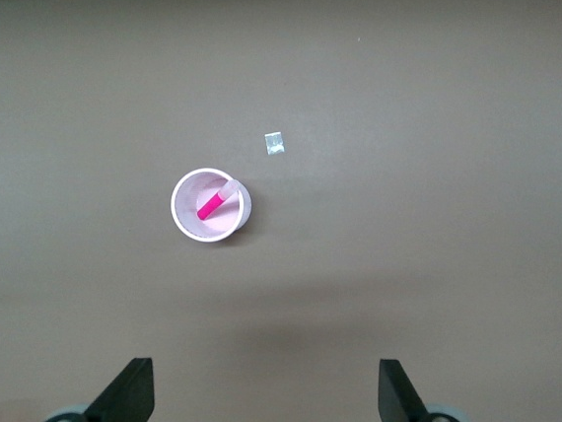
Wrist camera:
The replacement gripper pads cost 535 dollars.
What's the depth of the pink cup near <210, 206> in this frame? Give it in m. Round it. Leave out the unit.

0.54

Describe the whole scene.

A white cup with a pinkish inside sits on a plain grey-brown surface, with a bright pink and pale stick-shaped object in it. A small shiny, silvery square lies nearby. Two dark gripper fingers show at the bottom corners of the view.

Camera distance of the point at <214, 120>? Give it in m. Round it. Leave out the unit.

0.56

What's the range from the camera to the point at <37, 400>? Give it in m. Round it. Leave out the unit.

0.60

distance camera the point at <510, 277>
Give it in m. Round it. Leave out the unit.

0.55

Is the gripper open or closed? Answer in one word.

Open

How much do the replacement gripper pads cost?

The replacement gripper pads cost 535 dollars.

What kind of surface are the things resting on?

They are on a plain, smooth, grey-brown surface.

